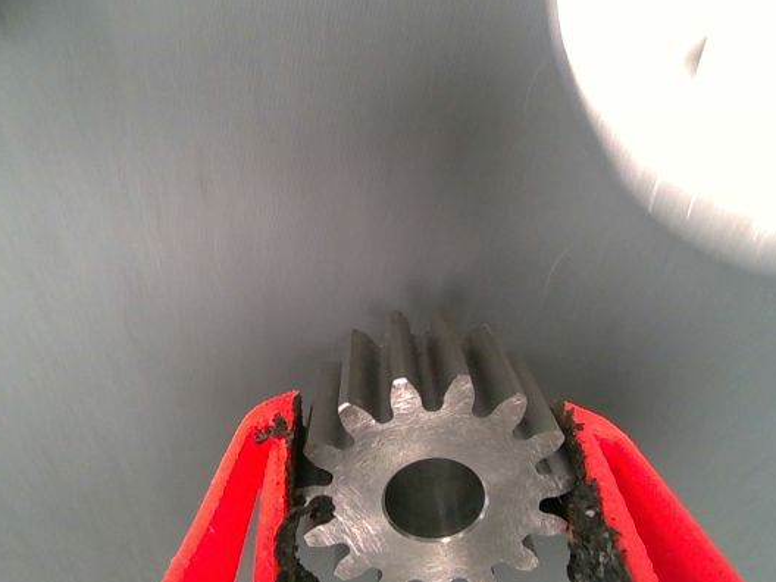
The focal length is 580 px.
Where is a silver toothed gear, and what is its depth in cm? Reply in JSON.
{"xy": [435, 435], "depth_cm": 7.8}
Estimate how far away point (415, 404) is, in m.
0.077
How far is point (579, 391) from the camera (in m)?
0.142
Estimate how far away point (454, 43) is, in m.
0.114
